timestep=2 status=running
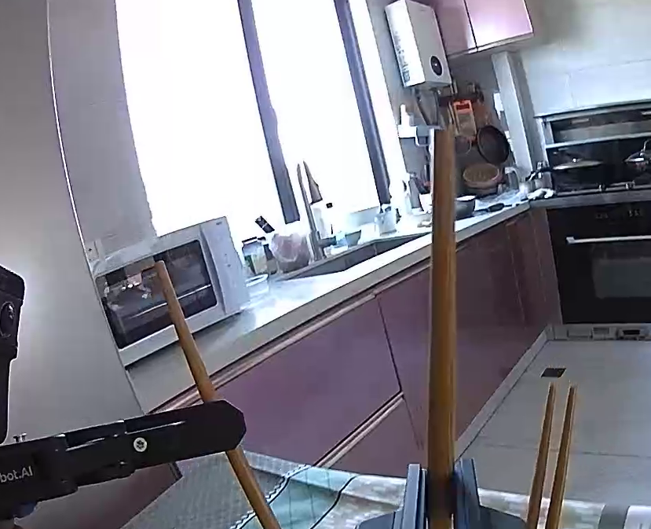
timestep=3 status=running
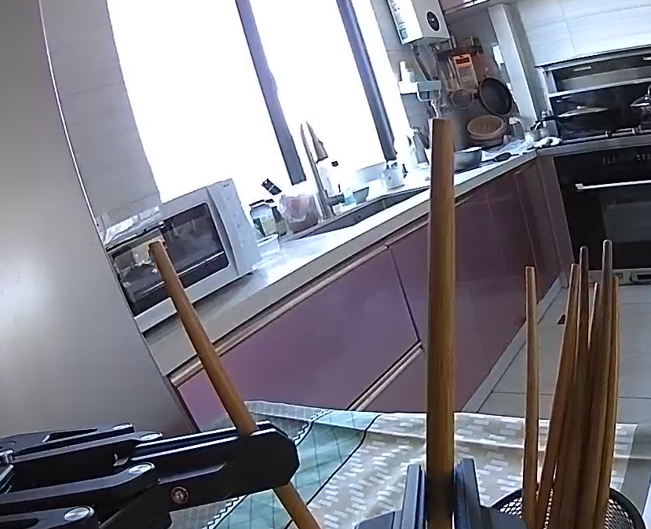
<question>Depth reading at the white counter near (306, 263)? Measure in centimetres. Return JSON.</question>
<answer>{"result_cm": 113}</answer>
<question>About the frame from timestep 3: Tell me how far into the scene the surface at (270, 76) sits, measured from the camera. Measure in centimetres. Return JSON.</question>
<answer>{"result_cm": 203}</answer>
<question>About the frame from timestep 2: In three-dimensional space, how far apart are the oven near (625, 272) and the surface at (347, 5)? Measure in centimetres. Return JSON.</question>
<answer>{"result_cm": 211}</answer>
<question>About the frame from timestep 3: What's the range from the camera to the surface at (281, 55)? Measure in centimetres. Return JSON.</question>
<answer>{"result_cm": 212}</answer>
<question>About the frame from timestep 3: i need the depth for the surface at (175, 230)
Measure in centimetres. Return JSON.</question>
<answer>{"result_cm": 110}</answer>
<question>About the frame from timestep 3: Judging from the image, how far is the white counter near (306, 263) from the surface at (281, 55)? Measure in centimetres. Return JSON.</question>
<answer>{"result_cm": 141}</answer>
